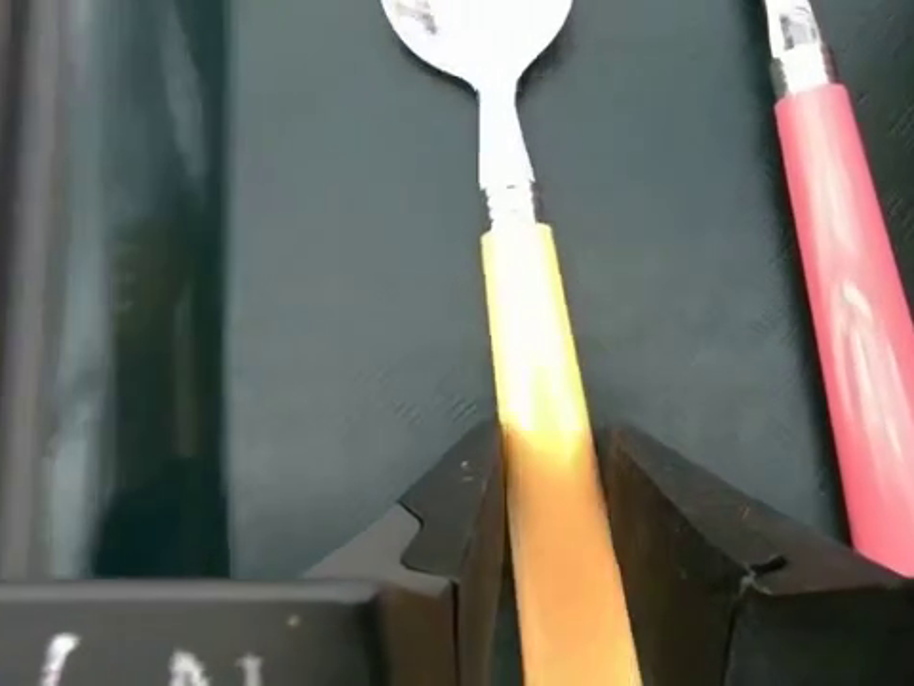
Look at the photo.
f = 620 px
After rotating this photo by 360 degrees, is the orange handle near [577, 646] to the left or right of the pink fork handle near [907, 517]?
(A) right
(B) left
(B)
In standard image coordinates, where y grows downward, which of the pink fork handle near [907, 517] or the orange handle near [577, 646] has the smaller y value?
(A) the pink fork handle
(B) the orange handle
(A)
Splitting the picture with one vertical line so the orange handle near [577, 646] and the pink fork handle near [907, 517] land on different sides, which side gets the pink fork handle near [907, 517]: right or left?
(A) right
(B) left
(A)
